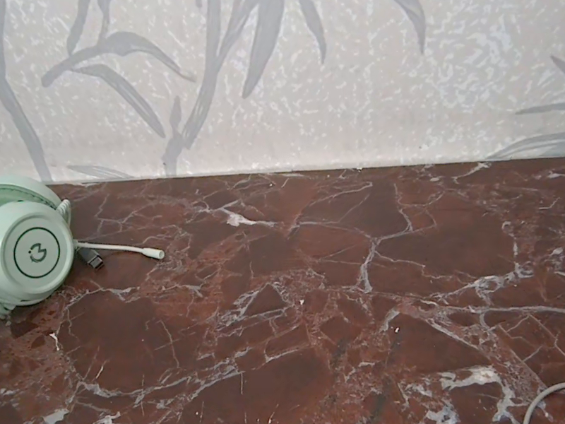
The camera is separated from point [113, 230] by 63.6 centimeters.
Compared with point [373, 265], point [36, 26] is farther from the lens by 14.0 centimeters.
For point [338, 109] versus point [418, 345], the deeper object is point [338, 109].
Between point [373, 265] and point [113, 230], the distance is 34.3 centimeters.
Of point [401, 47] and point [458, 409], the more distant from the viewpoint is point [401, 47].
